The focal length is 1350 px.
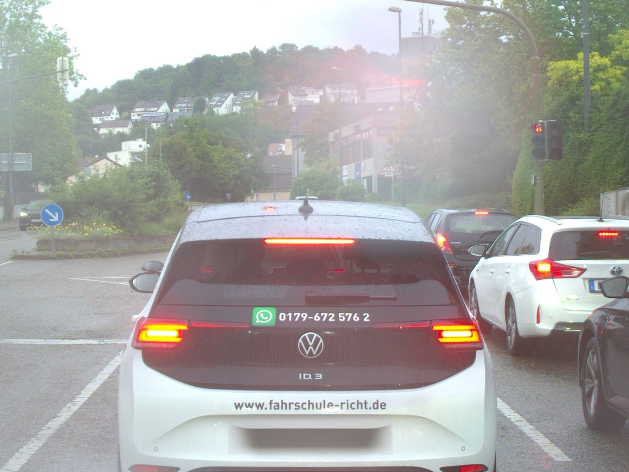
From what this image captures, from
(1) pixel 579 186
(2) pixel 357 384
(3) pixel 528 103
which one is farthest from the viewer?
(3) pixel 528 103

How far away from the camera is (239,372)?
5.74 meters

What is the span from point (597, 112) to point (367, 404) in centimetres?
2766

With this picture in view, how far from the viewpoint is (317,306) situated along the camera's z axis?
579 centimetres

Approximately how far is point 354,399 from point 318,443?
9.5 inches

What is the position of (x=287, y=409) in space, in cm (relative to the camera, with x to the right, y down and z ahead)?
(-11, 73, 572)

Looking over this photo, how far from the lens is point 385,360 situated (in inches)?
228

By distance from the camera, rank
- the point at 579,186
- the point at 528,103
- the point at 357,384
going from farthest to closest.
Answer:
the point at 528,103, the point at 579,186, the point at 357,384

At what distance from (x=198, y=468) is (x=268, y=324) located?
678 mm

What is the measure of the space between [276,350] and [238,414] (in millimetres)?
317

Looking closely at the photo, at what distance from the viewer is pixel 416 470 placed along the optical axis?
5765 mm

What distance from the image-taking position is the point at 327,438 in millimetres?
5719

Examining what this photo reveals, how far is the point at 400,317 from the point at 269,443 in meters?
0.81

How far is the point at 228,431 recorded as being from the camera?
5736 millimetres

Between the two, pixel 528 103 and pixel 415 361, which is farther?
pixel 528 103

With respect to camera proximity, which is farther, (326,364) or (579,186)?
(579,186)

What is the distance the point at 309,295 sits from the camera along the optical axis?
580 centimetres

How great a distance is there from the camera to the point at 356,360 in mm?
5786

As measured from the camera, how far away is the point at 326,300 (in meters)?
5.80

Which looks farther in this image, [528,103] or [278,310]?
[528,103]

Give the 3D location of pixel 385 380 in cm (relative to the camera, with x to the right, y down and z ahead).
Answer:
(30, 61, 572)

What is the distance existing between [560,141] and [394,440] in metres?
23.9

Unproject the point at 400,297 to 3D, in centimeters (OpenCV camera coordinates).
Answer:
(38, 27, 592)
